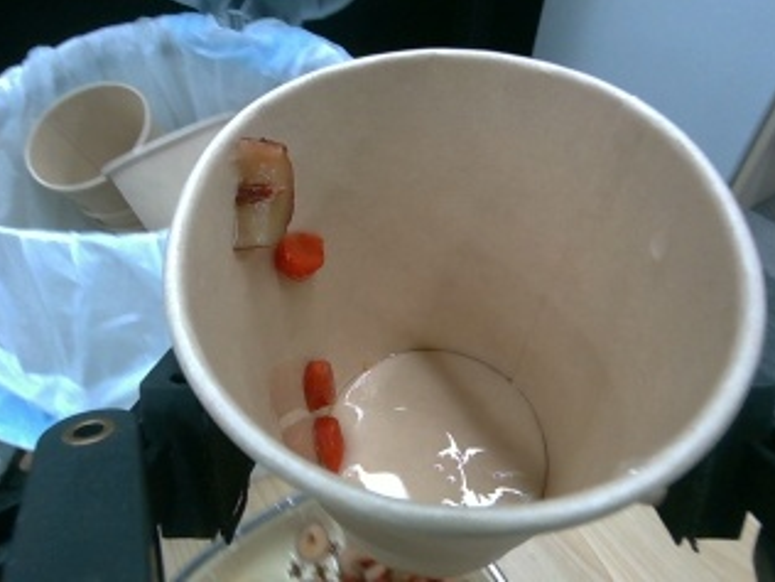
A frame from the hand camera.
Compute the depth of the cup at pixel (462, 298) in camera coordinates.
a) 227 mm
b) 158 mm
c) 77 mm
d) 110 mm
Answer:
b
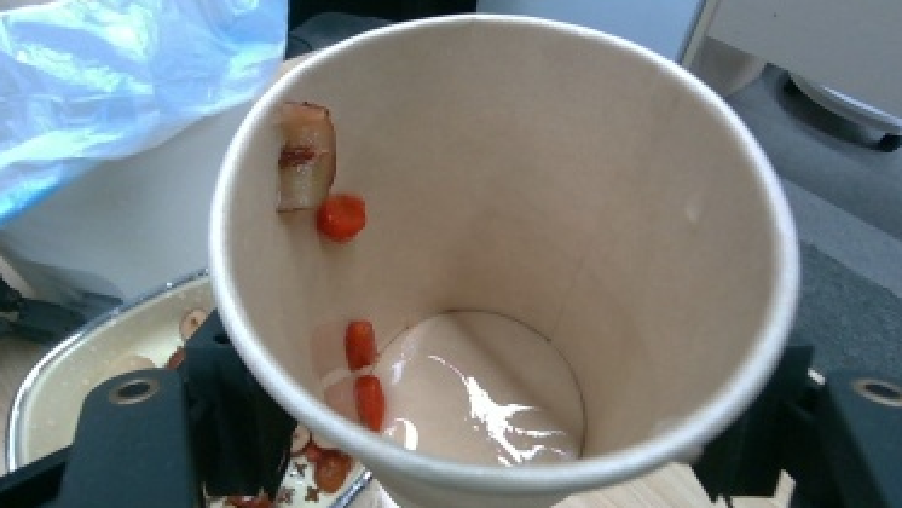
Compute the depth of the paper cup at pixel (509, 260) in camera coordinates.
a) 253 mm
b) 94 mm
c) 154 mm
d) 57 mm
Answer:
c
